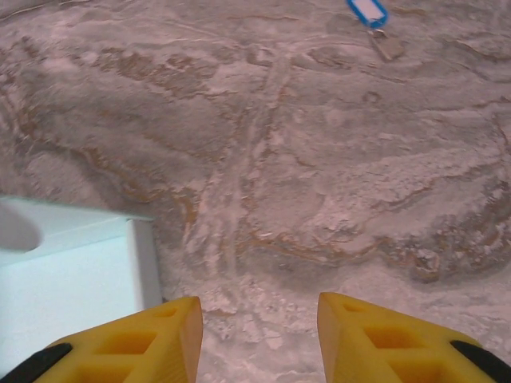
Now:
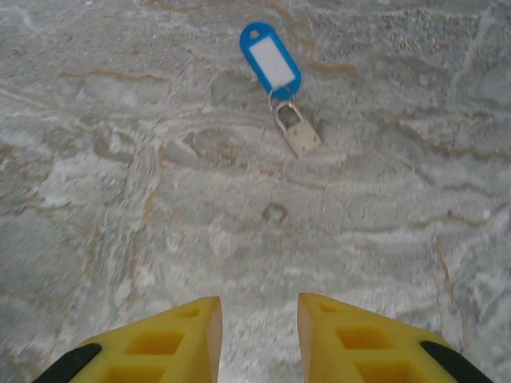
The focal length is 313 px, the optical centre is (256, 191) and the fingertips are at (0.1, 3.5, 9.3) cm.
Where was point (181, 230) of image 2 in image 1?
[304, 108]
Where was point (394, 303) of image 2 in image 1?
[465, 159]
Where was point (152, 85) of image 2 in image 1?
[287, 23]
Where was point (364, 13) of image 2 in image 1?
out of view
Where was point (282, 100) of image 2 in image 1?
[376, 28]
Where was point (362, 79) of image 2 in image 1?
[428, 17]
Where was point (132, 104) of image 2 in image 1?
[273, 33]
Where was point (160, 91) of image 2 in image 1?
[292, 26]
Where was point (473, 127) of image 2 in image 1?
out of view
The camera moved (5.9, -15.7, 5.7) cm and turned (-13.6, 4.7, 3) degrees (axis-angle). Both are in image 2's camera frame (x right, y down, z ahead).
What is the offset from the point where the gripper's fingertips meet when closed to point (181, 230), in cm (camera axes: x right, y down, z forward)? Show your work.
Same point in image 1: (304, 108)
Lens distortion: small
Without the rotation = (304, 108) rotated by (13.6, -4.7, -3) degrees = (274, 21)
Disparity in y = 21 - 230 = -209 px
Pixels from centre = 21 - 191 = -170 px
Depth = (focal length × move down - pixels from centre × move ahead) / disparity = (313 × (-15.7) - (-170) × 5.7) / (-209) = (-4914.1 - (-969)) / (-209) = -3945.1 / (-209) = 18.9 cm
Right of the camera = (x - centre x) × depth / focal length = (181 - 256) × 18.9 / 313 = -4.5 cm
Down from the camera = (y - centre y) × depth / focal length = (230 - 191) × 18.9 / 313 = 2.4 cm
From the fingertips = (right, down, depth) - fingertips = (-4.5, 2.4, 18.9) - (0.1, 3.5, 9.3) = (-4.6, -1.1, 9.6) cm
If I closed now, would that point be between the fingertips? no
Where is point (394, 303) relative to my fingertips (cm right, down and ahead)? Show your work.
Same point in image 1: (465, 159)
Lens distortion: small
Without the rotation = (465, 159) rotated by (13.6, -4.7, -3) degrees = (436, 74)
Disparity in y = 74 - 303 = -229 px
Pixels from centre = 74 - 191 = -117 px
Depth = (focal length × move down - pixels from centre × move ahead) / disparity = (313 × (-15.7) - (-117) × 5.7) / (-229) = (-4914.1 - (-666.9)) / (-229) = -4247.2 / (-229) = 18.5 cm
Right of the camera = (x - centre x) × depth / focal length = (394 - 256) × 18.5 / 313 = 8.2 cm
Down from the camera = (y - centre y) × depth / focal length = (303 - 191) × 18.5 / 313 = 6.6 cm
From the fingertips = (right, down, depth) - fingertips = (8.2, 6.6, 18.5) - (0.1, 3.5, 9.3) = (8.1, 3.1, 9.2) cm
If I closed now, would that point be between the fingertips? no
